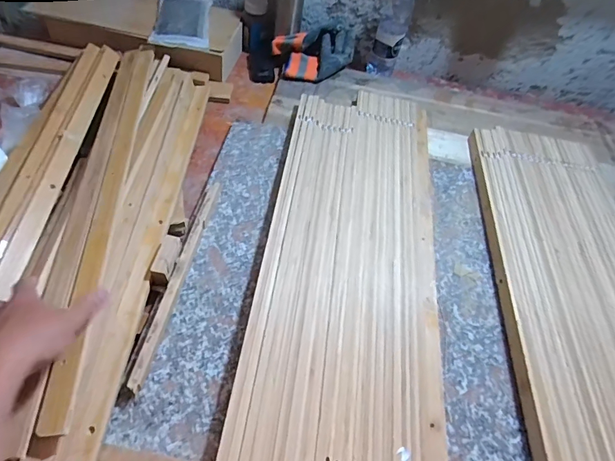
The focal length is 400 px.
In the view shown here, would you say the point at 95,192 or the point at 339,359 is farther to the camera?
the point at 95,192

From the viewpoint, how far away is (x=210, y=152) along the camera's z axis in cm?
72.8

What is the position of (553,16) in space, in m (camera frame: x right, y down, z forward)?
(0.508, -0.443, 0.824)

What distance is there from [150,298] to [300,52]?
0.63 m

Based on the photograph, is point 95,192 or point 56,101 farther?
point 56,101

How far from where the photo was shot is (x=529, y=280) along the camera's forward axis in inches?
22.98

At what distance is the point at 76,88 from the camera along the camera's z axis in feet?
2.29

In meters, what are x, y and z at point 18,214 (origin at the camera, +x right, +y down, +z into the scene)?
(-0.401, -0.023, 0.540)

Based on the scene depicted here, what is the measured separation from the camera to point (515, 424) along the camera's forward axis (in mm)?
501

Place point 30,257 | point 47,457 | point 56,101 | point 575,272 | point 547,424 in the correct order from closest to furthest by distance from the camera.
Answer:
point 47,457 → point 547,424 → point 30,257 → point 575,272 → point 56,101

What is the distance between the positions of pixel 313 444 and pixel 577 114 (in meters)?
0.95

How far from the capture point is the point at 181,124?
27.40 inches

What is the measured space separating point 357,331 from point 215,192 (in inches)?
12.14

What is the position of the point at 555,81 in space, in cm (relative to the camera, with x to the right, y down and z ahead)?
(56.3, -34.1, 91.3)

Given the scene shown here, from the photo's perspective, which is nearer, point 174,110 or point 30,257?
point 30,257

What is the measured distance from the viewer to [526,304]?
0.56 m

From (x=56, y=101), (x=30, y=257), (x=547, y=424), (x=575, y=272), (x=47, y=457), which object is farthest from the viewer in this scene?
(x=56, y=101)

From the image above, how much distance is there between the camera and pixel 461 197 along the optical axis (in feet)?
2.33

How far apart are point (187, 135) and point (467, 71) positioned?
26.55 inches

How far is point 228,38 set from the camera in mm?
827

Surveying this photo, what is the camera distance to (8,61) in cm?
81.2

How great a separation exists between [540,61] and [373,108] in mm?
433

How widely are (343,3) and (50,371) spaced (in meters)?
0.86
